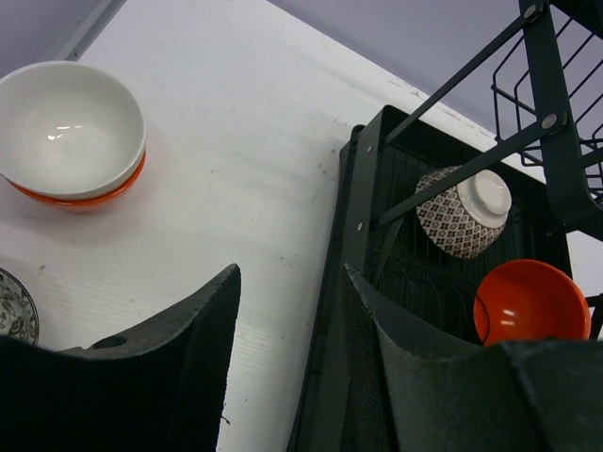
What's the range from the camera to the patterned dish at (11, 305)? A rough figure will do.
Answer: ~0.28 meters.
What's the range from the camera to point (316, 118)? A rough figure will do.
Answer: ~0.50 meters.
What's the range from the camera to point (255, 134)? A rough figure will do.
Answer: ~0.45 meters.
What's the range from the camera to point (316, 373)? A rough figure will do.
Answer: ~0.34 meters.
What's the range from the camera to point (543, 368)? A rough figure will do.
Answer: ~0.03 meters.
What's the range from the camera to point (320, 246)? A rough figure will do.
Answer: ~0.43 meters.
